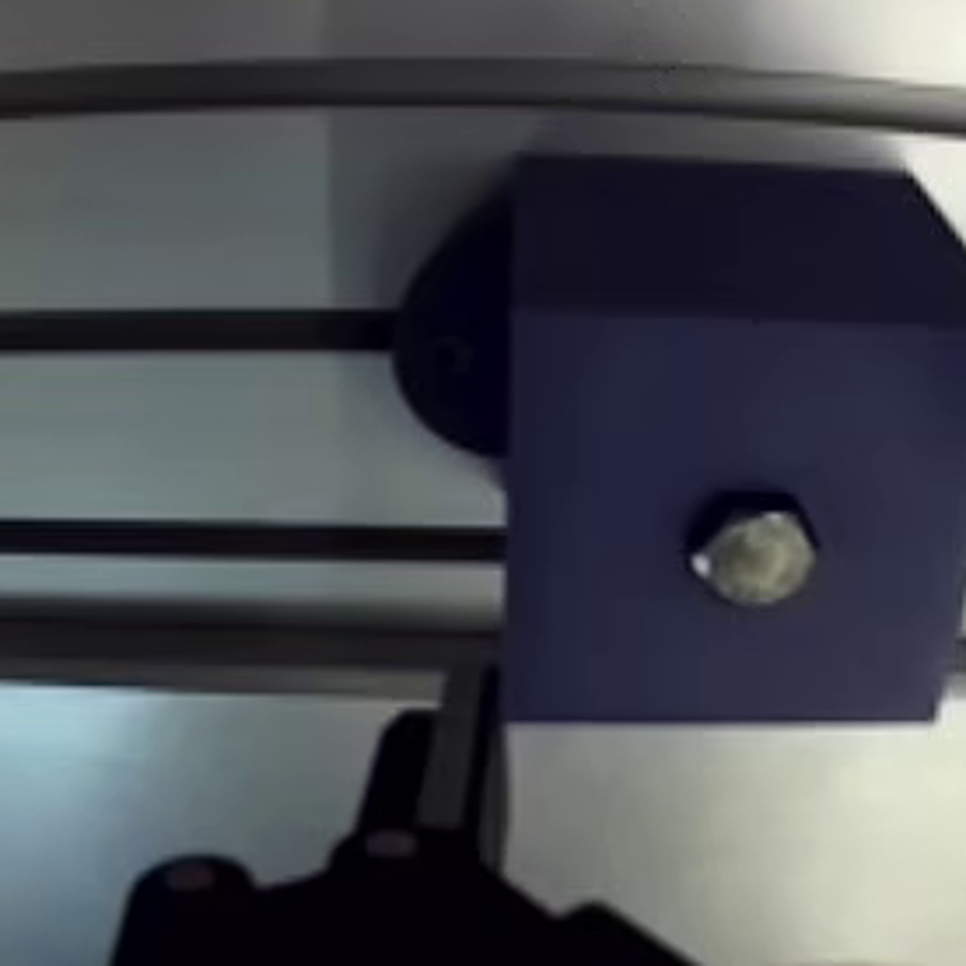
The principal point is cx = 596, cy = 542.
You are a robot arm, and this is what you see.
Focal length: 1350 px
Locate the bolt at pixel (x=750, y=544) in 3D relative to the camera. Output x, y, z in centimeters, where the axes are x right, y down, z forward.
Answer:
2.3, 0.0, 19.8
